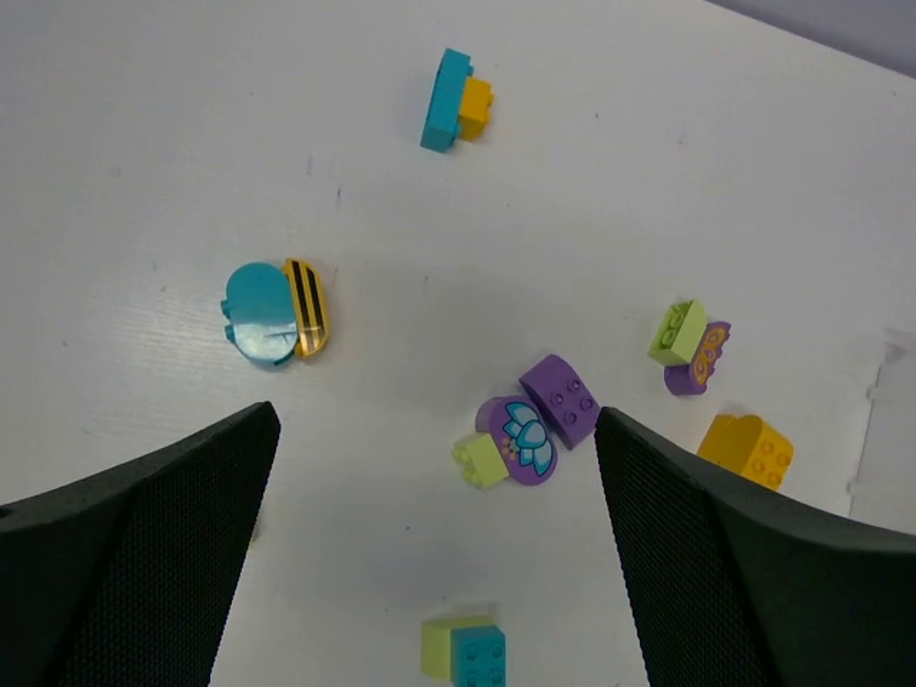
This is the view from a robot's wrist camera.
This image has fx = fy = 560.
Prompt: In the camera's view, would moving the gripper a little to the right bring it sideways nearer to the orange-yellow lego at <746, 447>?
Response: yes

Prompt: Which way, right or left, should the view swing so the shot moves off the lime green brick at <475, 451> and onto the orange-yellow lego at <746, 447>?
Response: right

Prompt: If columns are counted from the image's left edge, is the purple brick at <684, 379>'s column number minus the lime green brick at <475, 451>'s negative or positive?
Response: positive

